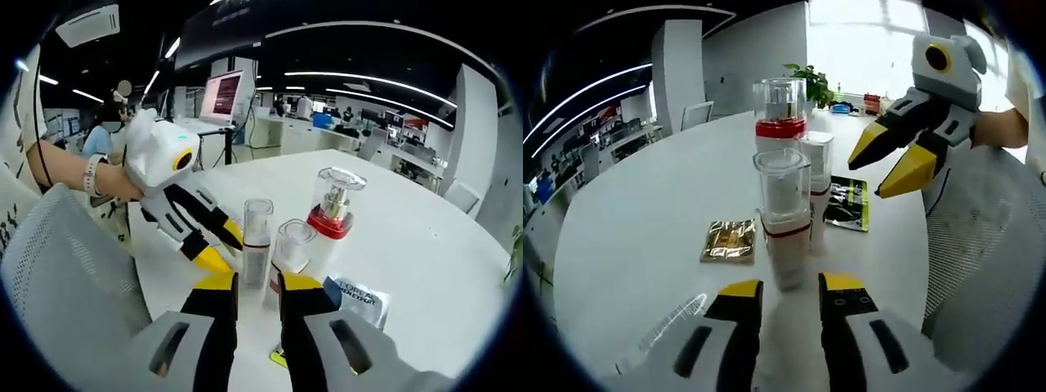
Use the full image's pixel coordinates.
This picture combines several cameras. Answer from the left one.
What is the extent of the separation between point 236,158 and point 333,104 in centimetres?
400.0

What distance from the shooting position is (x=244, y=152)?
3.421m

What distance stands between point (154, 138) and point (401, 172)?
13.404ft

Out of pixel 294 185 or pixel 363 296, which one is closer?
pixel 363 296

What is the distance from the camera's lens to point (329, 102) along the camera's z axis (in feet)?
15.357

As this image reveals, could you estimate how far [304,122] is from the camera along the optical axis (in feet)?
9.832

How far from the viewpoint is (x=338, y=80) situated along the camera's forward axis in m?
3.871

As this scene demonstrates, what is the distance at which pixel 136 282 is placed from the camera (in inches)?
7.32

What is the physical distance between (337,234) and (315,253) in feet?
0.090

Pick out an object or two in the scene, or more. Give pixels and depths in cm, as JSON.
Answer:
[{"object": "pump bottle", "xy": [331, 208], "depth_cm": 13.2}, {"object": "slim bottle", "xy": [255, 241], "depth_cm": 17.0}]

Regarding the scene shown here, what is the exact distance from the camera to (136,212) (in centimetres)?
32.6

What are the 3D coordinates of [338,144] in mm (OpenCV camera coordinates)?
(1326, -872, 2565)

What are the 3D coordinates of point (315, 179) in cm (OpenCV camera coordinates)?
(19.1, -5.9, 56.4)

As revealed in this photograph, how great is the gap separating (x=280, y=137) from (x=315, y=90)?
259.5 cm

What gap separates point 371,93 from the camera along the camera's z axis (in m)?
3.749

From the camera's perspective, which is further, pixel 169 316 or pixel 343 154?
pixel 343 154

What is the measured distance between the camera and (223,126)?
63.7 centimetres

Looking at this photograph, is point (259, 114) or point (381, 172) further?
point (259, 114)
